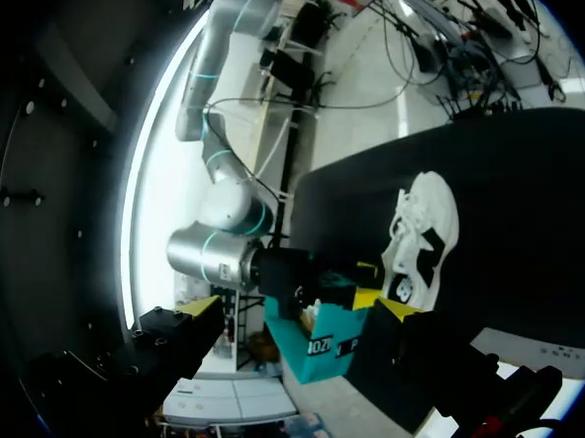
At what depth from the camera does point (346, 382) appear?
1.470 metres

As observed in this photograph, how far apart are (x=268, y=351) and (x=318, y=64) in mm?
4990

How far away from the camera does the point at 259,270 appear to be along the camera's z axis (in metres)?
0.309

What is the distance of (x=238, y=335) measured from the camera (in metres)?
3.025

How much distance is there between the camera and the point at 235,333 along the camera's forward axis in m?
2.836

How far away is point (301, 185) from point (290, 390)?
3.065 m

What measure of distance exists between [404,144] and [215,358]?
12.717 feet

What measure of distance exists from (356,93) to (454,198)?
2.126m

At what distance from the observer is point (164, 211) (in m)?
2.745

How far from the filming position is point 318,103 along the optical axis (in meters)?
2.648

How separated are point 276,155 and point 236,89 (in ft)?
4.711

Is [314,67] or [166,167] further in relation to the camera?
[314,67]

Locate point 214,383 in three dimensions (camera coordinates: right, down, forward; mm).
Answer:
(-1230, 2511, 2309)

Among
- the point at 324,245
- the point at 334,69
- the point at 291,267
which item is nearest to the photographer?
the point at 291,267

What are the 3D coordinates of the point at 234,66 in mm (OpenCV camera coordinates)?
(-1093, -2793, 2982)

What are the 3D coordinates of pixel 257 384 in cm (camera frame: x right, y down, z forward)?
(-57.1, 259.2, 250.3)

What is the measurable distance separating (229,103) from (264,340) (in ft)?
13.161

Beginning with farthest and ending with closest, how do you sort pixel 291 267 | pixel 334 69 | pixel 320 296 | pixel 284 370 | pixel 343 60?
1. pixel 284 370
2. pixel 334 69
3. pixel 343 60
4. pixel 291 267
5. pixel 320 296

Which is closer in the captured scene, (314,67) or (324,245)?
(324,245)

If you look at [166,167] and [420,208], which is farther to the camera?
[166,167]

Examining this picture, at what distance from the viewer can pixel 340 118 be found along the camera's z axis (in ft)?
7.273

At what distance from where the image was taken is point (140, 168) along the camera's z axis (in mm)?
2543

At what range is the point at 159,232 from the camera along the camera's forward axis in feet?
8.955
